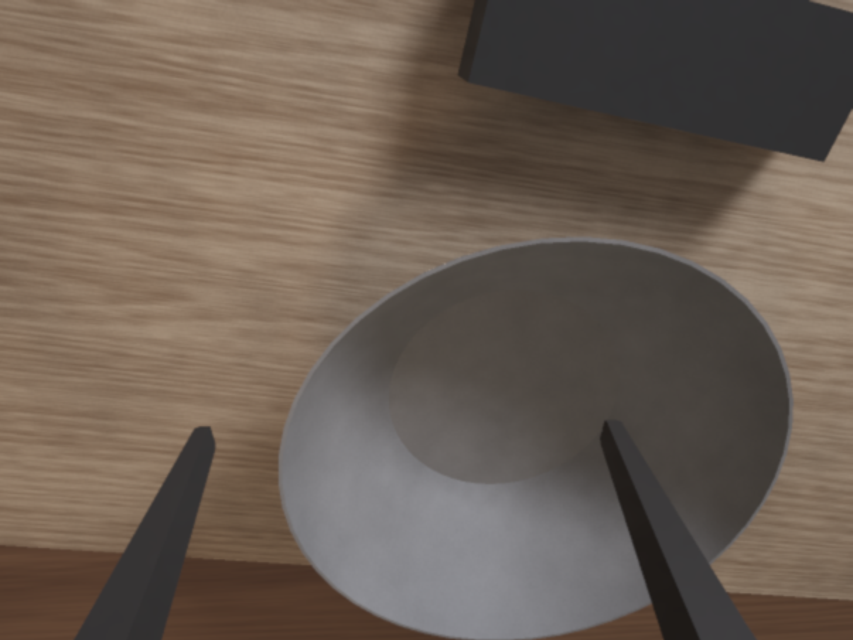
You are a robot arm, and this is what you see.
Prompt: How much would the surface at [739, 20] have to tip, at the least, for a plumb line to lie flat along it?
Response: 90°

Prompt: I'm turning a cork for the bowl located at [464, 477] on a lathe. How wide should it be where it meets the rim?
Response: 162 mm

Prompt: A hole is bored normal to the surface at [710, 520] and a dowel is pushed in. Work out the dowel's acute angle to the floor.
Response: 30°

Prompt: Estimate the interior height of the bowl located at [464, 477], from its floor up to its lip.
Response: 48 mm

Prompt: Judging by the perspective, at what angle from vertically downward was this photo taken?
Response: 28°

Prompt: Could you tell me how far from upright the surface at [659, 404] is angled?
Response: 42°

